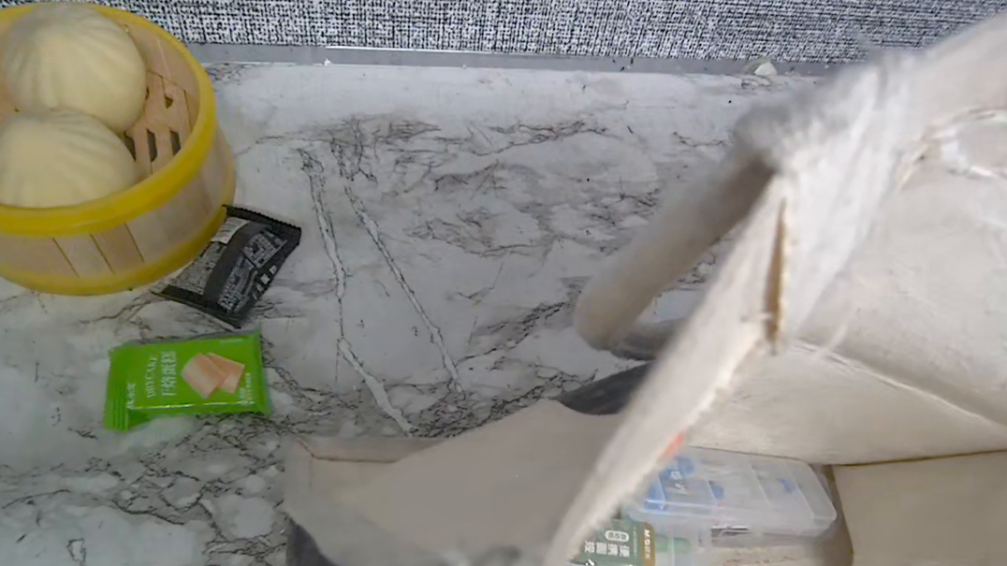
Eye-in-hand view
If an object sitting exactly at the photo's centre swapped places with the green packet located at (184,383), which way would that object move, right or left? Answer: Left.
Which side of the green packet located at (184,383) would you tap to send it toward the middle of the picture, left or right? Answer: Left.
